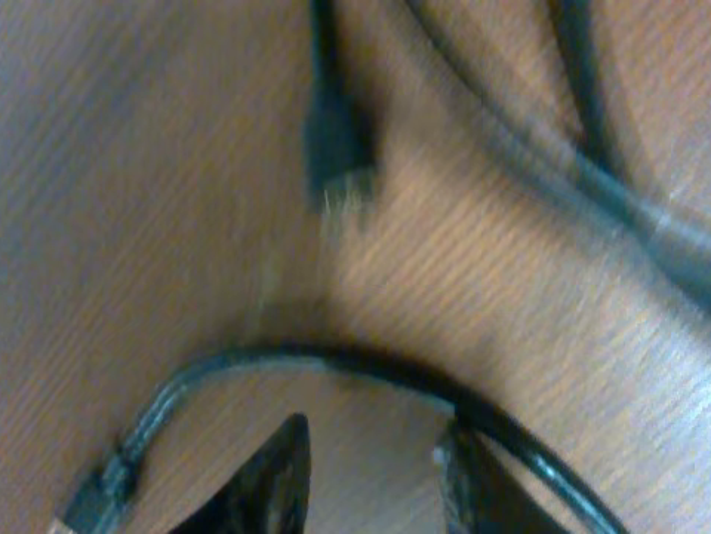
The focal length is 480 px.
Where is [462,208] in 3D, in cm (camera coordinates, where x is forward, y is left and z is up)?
(9.9, -2.2, 1.2)

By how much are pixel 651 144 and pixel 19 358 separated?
0.17m

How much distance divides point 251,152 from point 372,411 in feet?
0.22

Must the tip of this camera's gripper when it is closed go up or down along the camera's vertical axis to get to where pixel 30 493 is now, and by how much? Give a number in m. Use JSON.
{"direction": "down", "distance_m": 0.033}

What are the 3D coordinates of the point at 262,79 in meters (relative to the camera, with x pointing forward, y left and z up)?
(0.116, 0.022, 0.045)

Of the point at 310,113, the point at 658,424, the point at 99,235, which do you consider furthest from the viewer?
the point at 99,235

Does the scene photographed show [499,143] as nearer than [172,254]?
Yes

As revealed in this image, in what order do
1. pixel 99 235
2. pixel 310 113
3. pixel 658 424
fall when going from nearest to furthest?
pixel 658 424 < pixel 310 113 < pixel 99 235

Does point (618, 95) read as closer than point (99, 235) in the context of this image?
Yes

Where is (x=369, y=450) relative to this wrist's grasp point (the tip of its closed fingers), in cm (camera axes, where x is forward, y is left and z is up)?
(1.3, 0.2, -0.6)

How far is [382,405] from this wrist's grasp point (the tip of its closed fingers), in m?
0.01

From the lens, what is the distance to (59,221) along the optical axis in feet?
0.47

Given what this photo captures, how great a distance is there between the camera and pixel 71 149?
0.14m

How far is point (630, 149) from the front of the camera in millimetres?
87

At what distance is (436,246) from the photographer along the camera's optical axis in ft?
0.33

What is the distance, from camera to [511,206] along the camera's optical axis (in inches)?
3.75

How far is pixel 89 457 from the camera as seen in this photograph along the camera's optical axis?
0.456 ft

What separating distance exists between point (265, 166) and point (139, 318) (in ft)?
0.18

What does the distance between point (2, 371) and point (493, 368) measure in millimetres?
148

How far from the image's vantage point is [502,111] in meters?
0.10

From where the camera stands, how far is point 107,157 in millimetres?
135

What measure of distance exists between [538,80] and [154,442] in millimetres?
128

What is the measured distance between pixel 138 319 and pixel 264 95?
0.07 metres

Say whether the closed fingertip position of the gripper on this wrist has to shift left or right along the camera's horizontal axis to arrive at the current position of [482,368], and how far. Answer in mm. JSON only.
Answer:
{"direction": "right", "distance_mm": 21}

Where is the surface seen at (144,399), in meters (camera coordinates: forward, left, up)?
(0.131, 0.056, -0.035)

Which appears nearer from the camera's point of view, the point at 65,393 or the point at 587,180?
the point at 587,180

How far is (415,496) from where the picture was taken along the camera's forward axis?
10.4 cm
